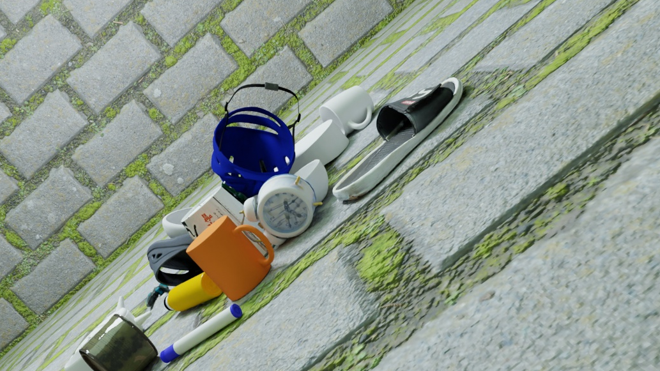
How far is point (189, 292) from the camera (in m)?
0.936
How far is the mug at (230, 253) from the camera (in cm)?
82.3
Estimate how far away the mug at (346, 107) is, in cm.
121.0
